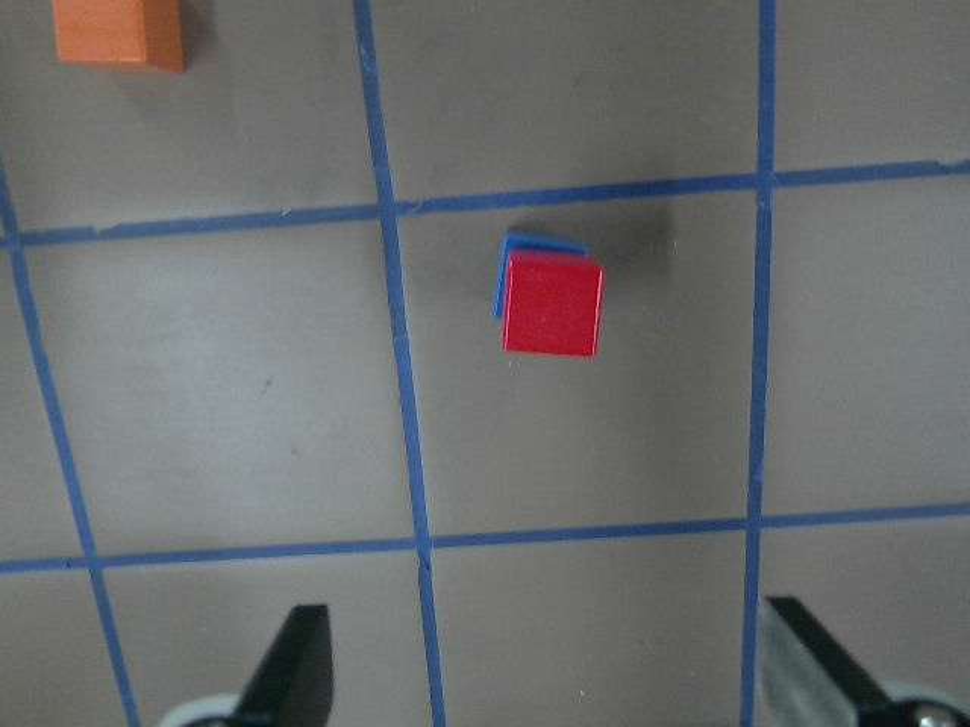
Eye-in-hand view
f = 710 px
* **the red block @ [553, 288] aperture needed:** 5 cm.
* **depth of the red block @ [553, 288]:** 36 cm.
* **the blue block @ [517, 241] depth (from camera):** 40 cm.
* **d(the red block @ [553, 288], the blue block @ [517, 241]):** 6 cm.
